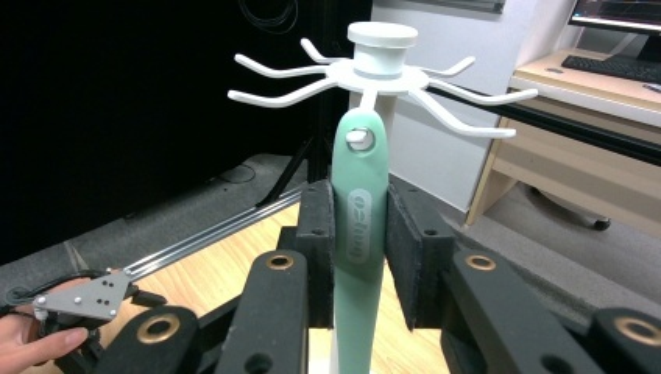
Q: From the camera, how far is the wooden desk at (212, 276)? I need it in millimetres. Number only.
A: 564
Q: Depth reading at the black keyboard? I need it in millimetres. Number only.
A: 1185
